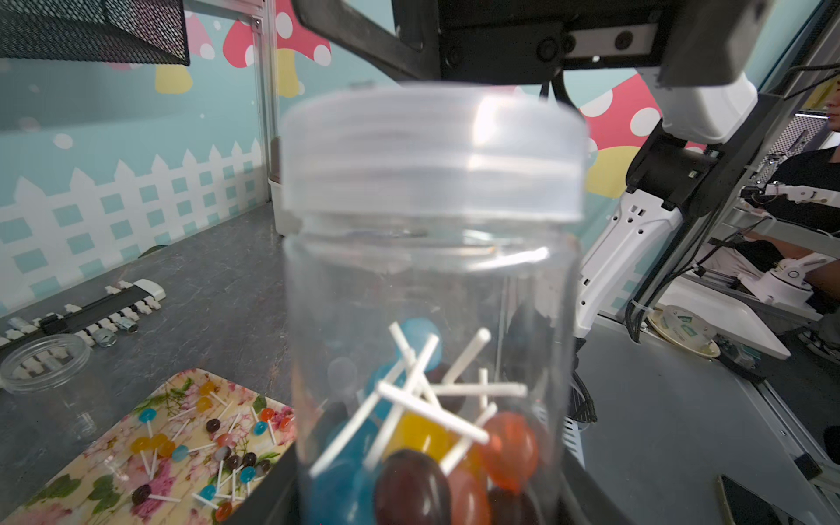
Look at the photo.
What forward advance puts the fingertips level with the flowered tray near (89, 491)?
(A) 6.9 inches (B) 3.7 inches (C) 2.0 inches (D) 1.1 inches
B
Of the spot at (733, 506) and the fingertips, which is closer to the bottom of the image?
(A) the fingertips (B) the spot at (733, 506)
B
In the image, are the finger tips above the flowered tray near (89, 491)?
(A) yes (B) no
A
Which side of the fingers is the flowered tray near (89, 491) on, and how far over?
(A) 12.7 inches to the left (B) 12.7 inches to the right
A
